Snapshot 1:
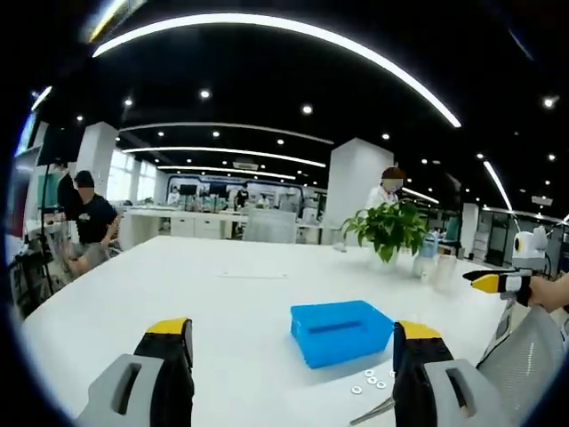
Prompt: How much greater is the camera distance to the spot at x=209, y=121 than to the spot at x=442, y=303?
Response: 2.59 metres

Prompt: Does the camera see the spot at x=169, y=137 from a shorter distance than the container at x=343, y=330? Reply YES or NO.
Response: NO

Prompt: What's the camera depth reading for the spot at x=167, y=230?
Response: 2.93 metres

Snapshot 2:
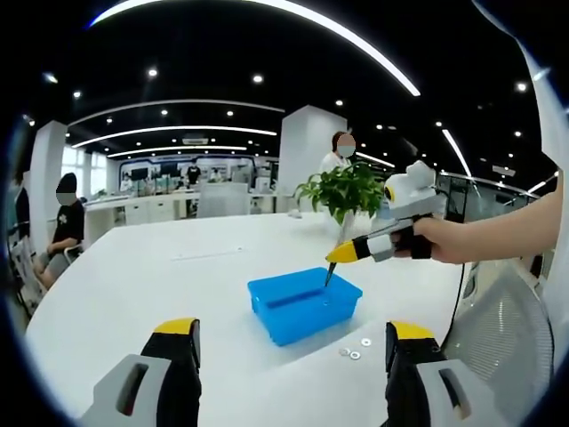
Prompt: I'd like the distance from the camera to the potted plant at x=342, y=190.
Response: 0.70 metres

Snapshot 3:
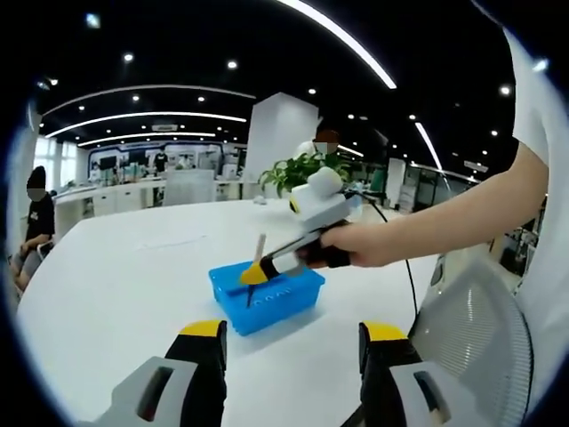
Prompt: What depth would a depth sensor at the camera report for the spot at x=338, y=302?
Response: 0.33 metres

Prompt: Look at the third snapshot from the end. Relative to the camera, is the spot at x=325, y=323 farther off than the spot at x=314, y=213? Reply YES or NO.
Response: NO

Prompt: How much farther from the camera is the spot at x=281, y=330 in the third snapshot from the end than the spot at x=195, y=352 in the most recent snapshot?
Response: 0.26 metres

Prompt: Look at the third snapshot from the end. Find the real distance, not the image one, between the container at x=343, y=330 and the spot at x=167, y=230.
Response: 3.59 metres

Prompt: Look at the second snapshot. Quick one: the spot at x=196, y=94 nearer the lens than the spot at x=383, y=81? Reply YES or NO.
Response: NO

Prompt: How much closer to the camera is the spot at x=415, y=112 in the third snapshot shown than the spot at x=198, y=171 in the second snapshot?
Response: 2.19 metres

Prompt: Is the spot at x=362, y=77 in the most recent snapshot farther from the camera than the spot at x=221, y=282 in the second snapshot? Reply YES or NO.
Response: YES

